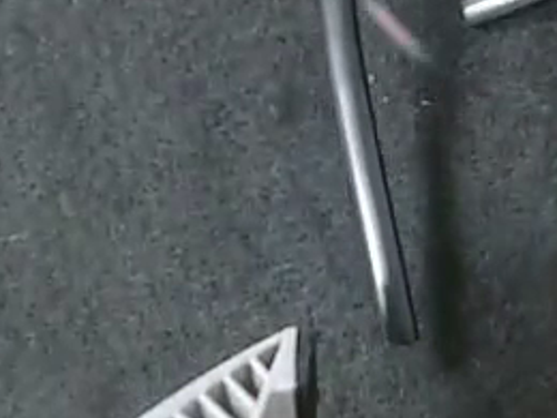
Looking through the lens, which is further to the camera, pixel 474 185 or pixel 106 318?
pixel 106 318

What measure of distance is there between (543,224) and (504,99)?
0.02 metres

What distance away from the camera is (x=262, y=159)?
160 mm

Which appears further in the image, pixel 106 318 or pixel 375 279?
pixel 106 318

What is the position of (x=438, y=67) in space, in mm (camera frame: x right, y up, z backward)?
(25, 22, -148)

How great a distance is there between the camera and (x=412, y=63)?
0.493ft

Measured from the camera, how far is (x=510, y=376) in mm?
138

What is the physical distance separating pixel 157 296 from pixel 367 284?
38 millimetres

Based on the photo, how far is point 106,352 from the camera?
0.552 ft

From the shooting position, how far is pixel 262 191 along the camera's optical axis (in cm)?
15.9

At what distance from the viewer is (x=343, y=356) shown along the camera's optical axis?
0.15 m

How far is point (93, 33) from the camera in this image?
0.581 ft

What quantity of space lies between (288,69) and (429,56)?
24 millimetres

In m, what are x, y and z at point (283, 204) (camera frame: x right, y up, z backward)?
(0.001, 0.001, -0.157)

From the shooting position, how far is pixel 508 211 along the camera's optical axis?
0.462 feet

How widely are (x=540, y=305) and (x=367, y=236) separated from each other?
0.03 meters

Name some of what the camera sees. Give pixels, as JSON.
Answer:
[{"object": "black cable", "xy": [345, 24]}]
